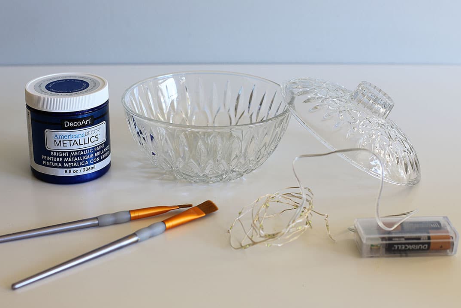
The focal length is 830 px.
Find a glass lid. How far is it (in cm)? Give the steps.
Position in the image: (354, 125)
Endpoints: (288, 80), (420, 172)
Apparent size = sqrt((420 - 288)**2 + (172 - 80)**2) = 161 px
Real size ~ 13.2 cm
Depth = focal length * real size / apparent size = 830 * 13.2 / 161 = 68.0 cm
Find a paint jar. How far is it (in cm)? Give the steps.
Position in the image: (68, 127)
Endpoints: (65, 74), (70, 183)
Apparent size = sqrt((70 - 65)**2 + (183 - 74)**2) = 109 px
Real size ~ 8.8 cm
Depth = focal length * real size / apparent size = 830 * 8.8 / 109 = 67.0 cm
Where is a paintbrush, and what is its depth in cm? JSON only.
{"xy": [78, 224], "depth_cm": 62.1}
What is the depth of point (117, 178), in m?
0.71
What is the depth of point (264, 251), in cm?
61.0
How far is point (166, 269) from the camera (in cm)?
58.7
